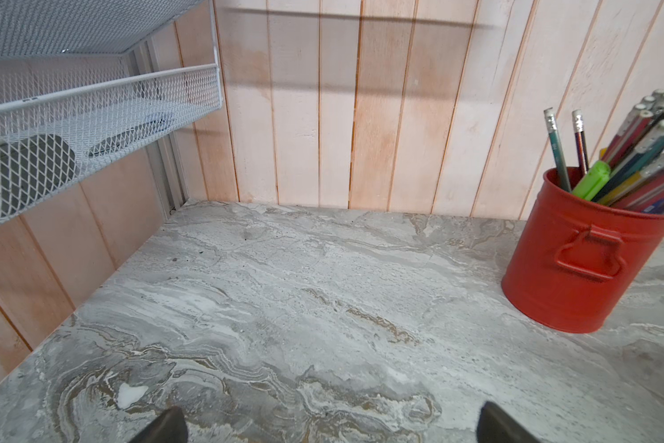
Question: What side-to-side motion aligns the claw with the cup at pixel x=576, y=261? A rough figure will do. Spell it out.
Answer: two hundred millimetres right

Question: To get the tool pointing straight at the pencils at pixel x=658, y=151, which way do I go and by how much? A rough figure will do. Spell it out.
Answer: two hundred six millimetres right; fifty-four millimetres up

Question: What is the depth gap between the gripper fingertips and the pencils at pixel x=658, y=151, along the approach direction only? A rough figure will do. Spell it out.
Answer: one hundred thirty millimetres

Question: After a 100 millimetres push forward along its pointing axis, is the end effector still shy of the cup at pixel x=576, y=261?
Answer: yep

